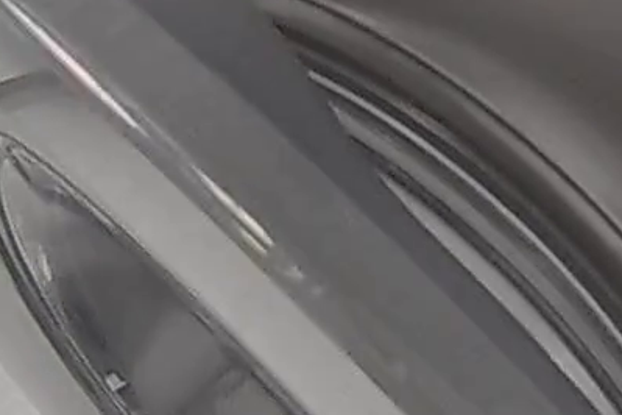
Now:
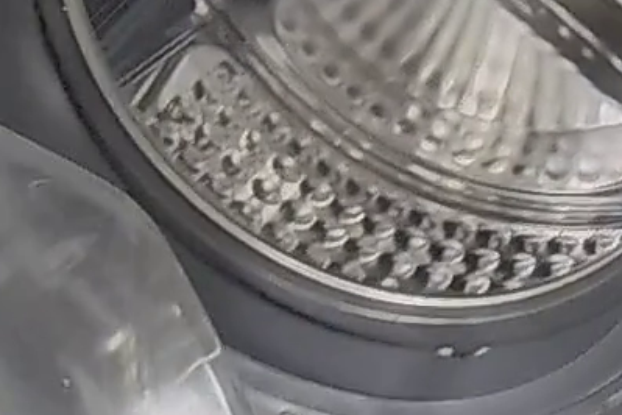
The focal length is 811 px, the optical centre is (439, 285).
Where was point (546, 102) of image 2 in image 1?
out of view
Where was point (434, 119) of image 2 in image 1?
hidden
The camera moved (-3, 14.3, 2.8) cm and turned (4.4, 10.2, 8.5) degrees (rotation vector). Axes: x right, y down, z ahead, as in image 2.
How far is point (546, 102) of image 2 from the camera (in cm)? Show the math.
In image 1: out of view, so can't triangulate
Depth ≈ 53.2 cm
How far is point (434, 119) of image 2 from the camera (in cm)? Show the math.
In image 1: hidden, so can't triangulate
Depth ≈ 54.7 cm
